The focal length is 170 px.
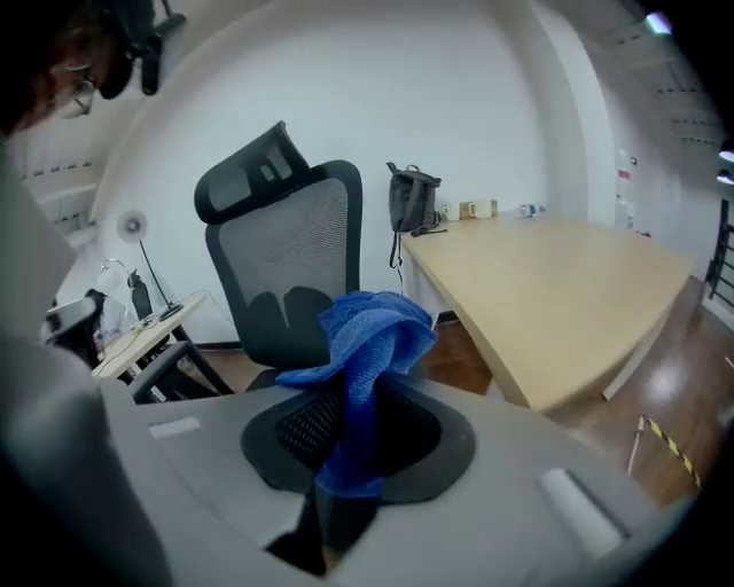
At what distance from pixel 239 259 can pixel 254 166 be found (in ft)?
0.719

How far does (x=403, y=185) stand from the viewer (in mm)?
641

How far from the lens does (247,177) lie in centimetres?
27.0

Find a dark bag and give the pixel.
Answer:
[410,201]

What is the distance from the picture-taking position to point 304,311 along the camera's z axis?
0.395 metres

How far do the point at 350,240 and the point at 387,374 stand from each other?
281mm

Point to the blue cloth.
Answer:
[367,333]

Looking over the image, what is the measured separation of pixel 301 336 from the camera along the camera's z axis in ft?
1.393

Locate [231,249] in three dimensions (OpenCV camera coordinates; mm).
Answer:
(-340, -103, 358)

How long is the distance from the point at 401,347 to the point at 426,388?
0.035 metres

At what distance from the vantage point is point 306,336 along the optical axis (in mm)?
422

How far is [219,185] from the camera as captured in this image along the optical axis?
0.280 meters

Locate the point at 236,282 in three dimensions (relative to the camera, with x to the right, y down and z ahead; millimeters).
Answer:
(-346, -21, 392)

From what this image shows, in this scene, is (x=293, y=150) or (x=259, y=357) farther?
(x=259, y=357)

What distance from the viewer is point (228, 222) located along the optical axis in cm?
32.9

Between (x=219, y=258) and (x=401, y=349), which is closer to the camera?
(x=401, y=349)

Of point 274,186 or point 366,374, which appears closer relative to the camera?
point 366,374

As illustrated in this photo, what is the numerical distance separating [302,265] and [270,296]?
0.126m

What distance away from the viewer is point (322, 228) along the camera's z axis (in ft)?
1.061
